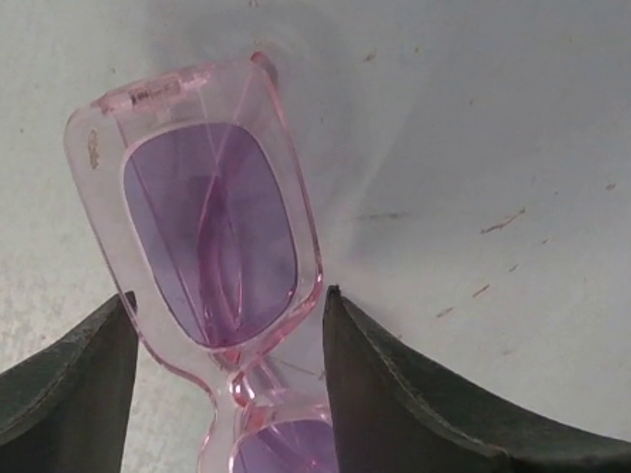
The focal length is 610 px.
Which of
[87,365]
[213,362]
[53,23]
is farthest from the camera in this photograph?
[213,362]

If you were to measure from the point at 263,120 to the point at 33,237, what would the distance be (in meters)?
0.067

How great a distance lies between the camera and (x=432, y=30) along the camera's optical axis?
14.1 centimetres

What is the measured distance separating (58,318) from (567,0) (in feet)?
0.481

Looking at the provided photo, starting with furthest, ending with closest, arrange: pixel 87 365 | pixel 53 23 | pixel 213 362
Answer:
pixel 213 362 → pixel 53 23 → pixel 87 365

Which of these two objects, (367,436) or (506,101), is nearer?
(367,436)

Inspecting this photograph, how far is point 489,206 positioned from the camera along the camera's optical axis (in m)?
0.160

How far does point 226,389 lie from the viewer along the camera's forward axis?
0.159 meters

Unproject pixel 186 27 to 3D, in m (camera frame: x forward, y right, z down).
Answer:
(0.134, -0.029, -0.047)

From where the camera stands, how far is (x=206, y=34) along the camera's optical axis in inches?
5.32

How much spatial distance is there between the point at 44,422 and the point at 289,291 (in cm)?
8.7

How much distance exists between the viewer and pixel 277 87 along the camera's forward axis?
0.464 ft

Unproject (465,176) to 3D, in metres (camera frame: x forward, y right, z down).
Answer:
(0.156, 0.036, -0.015)

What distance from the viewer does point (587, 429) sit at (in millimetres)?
195

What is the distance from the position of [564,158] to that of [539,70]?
2.3 centimetres

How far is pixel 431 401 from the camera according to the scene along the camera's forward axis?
0.281 feet

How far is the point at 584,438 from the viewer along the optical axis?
7.6 centimetres

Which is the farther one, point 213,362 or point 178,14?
point 213,362

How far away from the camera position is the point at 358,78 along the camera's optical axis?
14.3cm

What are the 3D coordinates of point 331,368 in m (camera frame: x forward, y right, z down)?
(0.140, 0.003, 0.030)

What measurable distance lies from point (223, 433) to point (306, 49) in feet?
0.340

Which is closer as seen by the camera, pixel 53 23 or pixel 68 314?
pixel 53 23

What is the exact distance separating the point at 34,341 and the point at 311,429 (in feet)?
0.269
